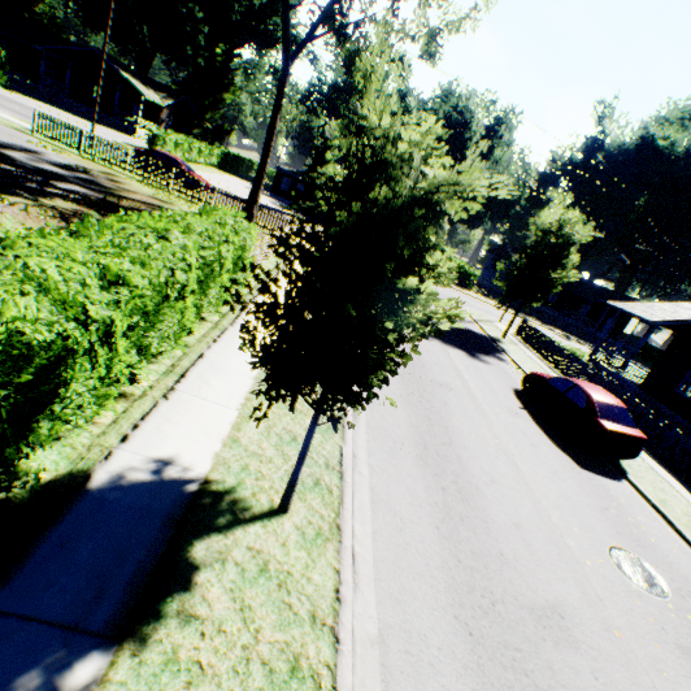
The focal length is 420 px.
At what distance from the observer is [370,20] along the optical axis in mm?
22482

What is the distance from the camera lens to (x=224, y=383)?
7.89 meters

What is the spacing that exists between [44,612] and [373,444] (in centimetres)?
555

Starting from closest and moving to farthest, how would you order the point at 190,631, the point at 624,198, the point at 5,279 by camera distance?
1. the point at 190,631
2. the point at 5,279
3. the point at 624,198

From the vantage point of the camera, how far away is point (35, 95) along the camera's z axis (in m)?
48.0

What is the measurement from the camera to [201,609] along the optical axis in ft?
12.8

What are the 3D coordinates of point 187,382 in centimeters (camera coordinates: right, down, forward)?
(-276, 68, 747)

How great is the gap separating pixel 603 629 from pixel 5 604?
7.26m

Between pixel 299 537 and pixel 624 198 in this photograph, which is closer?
pixel 299 537

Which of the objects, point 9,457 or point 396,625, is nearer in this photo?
point 9,457

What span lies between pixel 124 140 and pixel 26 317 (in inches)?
1813

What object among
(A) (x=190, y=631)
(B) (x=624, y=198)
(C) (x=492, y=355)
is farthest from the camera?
(B) (x=624, y=198)

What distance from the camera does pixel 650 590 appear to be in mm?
6996

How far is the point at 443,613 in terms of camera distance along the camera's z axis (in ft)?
16.3

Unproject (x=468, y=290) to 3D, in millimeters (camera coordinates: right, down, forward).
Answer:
(13205, -5752, 44124)

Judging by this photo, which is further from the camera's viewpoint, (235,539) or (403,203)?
(235,539)

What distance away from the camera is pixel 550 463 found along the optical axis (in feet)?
34.6

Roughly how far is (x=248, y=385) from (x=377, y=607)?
4.73m

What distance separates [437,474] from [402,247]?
516cm

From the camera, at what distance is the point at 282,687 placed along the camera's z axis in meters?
3.52

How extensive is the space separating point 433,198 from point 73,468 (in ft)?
16.4

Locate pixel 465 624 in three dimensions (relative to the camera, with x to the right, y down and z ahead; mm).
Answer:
(1515, 3509, 4936)

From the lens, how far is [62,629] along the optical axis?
3400 mm
